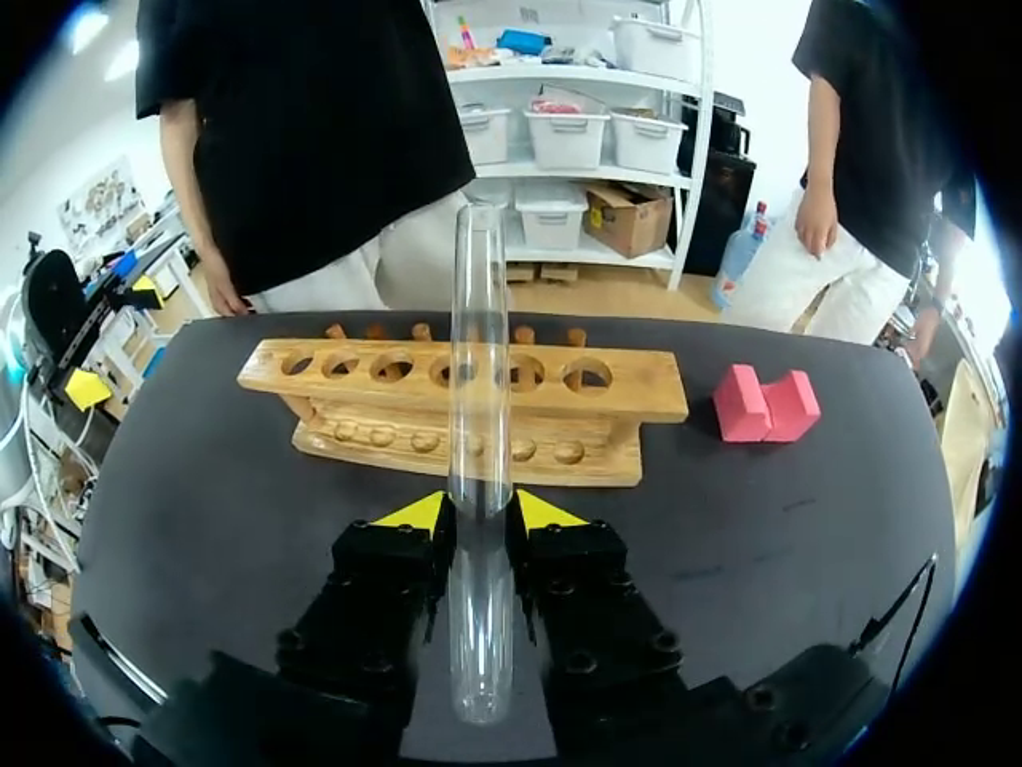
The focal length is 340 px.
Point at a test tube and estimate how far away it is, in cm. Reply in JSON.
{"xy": [478, 400], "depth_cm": 10.0}
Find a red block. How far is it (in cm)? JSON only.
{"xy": [764, 403], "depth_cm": 17.5}
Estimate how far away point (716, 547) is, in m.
0.15
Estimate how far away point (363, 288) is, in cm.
40.7
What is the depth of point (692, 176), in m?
1.02
